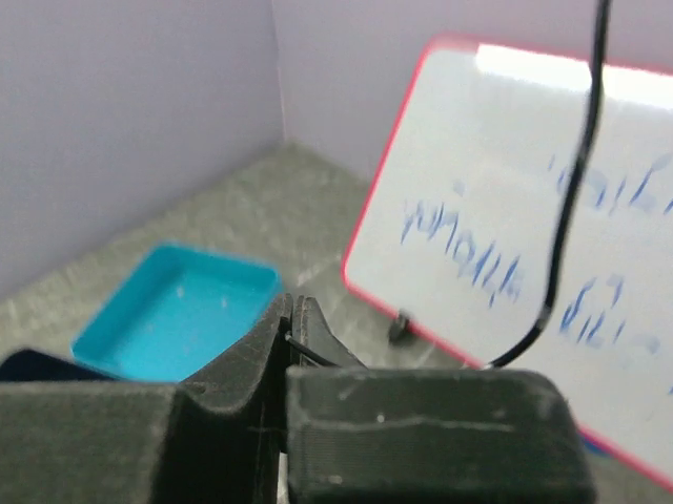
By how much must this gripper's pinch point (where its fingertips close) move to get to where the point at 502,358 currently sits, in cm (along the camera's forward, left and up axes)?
(29.9, -17.2, -8.5)

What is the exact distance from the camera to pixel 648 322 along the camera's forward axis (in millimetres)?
381

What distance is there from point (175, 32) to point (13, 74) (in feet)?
0.706

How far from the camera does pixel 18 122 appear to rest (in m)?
0.541

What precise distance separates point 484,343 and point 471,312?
1.30 inches

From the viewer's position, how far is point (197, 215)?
2.337 ft

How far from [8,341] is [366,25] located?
0.616 metres

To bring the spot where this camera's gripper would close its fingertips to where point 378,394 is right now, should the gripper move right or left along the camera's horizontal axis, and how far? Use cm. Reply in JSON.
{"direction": "right", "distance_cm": 1.6}

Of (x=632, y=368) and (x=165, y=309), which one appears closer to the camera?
(x=632, y=368)

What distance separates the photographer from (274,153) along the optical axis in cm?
82.2

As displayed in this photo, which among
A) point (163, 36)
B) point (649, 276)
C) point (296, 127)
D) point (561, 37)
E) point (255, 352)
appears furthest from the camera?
point (296, 127)

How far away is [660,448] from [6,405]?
18.49 inches

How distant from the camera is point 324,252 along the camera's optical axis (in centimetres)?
63.6

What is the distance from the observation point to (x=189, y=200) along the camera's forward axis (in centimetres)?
74.4

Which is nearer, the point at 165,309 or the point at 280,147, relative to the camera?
the point at 165,309

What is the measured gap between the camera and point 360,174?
29.81 inches

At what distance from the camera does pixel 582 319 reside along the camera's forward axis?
0.409m

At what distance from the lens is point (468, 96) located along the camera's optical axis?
469mm

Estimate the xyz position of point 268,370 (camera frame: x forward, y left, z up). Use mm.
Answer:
(86, 13, -22)

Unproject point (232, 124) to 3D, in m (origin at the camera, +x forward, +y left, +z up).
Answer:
(0.768, 0.177, 0.218)

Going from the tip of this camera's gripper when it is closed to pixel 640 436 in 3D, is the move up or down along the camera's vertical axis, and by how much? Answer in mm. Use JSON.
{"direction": "down", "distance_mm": 133}

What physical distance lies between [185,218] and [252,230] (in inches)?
4.67

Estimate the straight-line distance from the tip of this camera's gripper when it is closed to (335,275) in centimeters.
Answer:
45.5

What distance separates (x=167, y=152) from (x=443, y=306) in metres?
0.486

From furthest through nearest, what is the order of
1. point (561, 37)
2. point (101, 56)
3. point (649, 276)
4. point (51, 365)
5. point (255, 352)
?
point (101, 56)
point (51, 365)
point (561, 37)
point (649, 276)
point (255, 352)

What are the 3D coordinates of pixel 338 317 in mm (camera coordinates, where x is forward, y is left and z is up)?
(555, -1, -80)

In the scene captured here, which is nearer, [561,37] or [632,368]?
[632,368]
